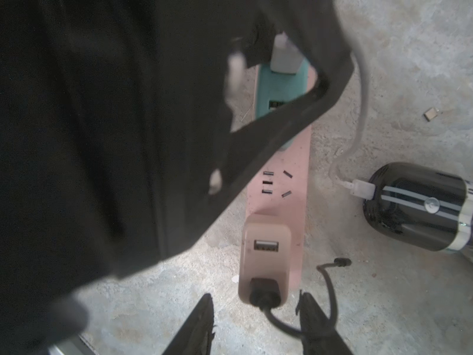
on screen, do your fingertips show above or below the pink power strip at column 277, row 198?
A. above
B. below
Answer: B
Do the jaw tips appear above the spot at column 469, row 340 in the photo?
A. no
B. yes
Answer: B
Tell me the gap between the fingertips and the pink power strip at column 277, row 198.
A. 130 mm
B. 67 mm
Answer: B
